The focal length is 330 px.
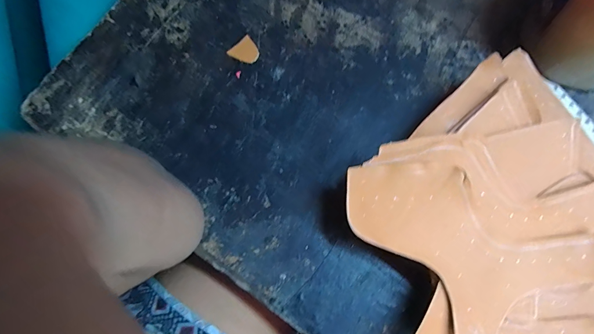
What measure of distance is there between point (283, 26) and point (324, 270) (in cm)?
24.5

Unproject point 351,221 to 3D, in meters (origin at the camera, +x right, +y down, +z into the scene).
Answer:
(0.040, 0.040, 0.235)

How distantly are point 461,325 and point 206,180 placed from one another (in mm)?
235

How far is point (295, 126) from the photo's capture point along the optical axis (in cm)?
31.1

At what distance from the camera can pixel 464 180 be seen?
0.756 feet

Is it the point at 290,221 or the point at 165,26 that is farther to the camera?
the point at 165,26

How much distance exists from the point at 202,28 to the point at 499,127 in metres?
0.294

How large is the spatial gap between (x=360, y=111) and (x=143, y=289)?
0.303 meters

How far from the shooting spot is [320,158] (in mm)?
302

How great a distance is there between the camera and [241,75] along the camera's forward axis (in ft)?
1.077

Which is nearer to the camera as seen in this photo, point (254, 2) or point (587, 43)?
point (587, 43)

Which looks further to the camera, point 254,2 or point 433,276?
point 254,2

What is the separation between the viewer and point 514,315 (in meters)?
0.220

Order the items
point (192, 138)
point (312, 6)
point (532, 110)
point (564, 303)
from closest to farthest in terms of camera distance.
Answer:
point (564, 303)
point (532, 110)
point (192, 138)
point (312, 6)

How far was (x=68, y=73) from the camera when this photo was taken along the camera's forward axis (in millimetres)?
339

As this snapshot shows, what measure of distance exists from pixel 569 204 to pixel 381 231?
0.142 m

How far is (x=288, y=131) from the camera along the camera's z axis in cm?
31.0

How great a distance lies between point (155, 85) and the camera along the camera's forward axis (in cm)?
33.1

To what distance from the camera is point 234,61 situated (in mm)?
333

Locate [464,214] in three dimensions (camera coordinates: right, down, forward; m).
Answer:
(0.122, 0.035, 0.230)

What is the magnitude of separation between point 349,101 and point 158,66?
0.633 ft

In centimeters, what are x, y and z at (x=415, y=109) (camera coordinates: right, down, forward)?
(11.3, -5.5, 30.8)

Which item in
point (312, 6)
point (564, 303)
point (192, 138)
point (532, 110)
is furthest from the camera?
point (312, 6)
